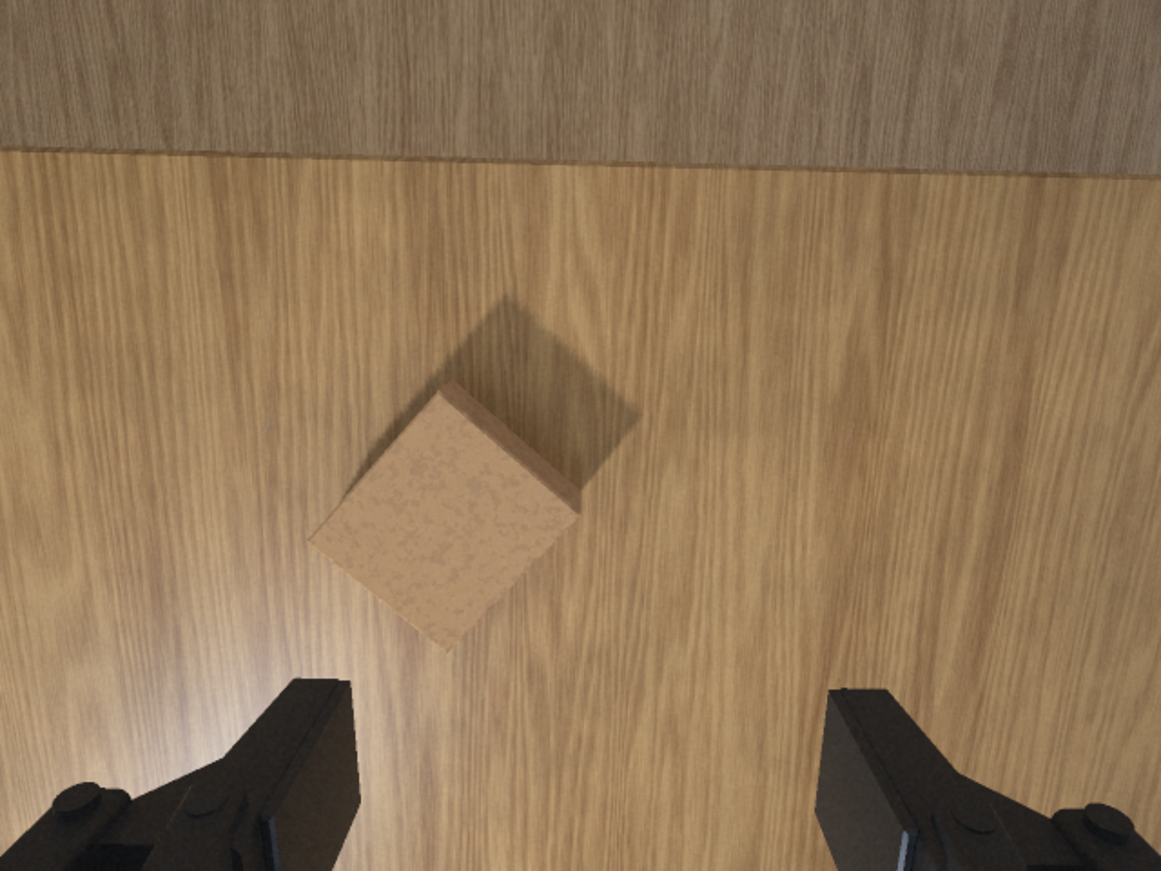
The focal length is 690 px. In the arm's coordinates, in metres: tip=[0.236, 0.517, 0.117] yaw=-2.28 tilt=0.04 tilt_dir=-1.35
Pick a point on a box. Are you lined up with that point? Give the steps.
Box: at (448, 518)
Where the gripper would land: (582, 494)
Gap right in the picture ≈ -0.041 m
Gap up in the picture ≈ -0.001 m
Picture right, in the arm's axes = (cos(yaw), sin(yaw)) = (cos(-2.28), sin(-2.28)) = (-0.651, -0.759)
Picture up, in the arm's axes = (-sin(yaw), cos(yaw)) = (0.759, -0.651)
Move = gap right · picture right + gap up · picture up = -0.041 · (-0.651, -0.759) + (-0.001) · (0.759, -0.651) = (0.026, 0.032) m
Target = tip + move = (0.236, 0.517) + (0.026, 0.032) = (0.262, 0.549) m
Distance to move = √(0.026² + 0.032²) = 0.041 m
Lined up (within 0.02 m)? 0.041 ≥ 0.02, so no
